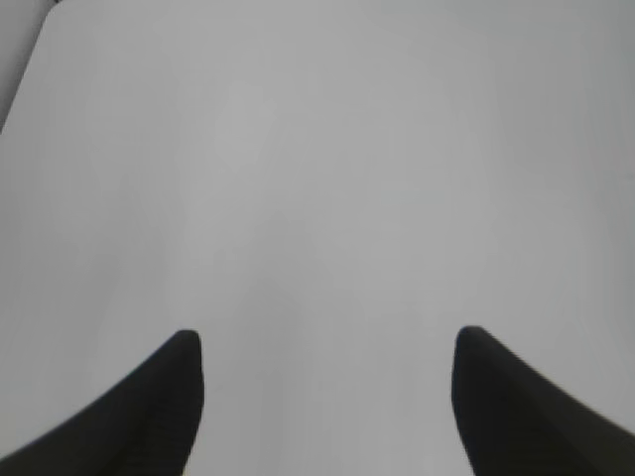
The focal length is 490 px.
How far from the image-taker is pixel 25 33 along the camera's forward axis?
474 millimetres

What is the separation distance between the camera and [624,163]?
0.380 m

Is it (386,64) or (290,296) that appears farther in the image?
(386,64)

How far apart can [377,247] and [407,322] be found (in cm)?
6.1

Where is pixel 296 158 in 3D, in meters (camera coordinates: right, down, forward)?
(-0.018, -0.054, 0.411)

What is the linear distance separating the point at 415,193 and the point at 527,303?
114 mm

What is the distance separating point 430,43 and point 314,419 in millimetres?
333

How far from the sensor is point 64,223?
410 millimetres

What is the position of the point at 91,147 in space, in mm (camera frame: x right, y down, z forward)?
(-200, -66, 437)

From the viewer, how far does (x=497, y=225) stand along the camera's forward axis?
0.371 metres

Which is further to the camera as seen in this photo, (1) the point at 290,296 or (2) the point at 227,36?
(2) the point at 227,36

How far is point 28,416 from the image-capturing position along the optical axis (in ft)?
1.155

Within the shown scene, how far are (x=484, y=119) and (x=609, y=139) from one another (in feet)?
0.314

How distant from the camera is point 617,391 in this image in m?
0.320

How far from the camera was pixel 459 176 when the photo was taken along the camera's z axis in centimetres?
39.0

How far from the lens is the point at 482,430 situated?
0.103 metres

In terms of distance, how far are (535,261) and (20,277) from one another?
398 millimetres

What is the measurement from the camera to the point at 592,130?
0.394m

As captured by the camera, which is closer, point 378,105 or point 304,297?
point 304,297

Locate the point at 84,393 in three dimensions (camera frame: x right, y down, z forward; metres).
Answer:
(-0.167, 0.123, 0.354)

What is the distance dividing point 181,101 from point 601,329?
1.257 ft
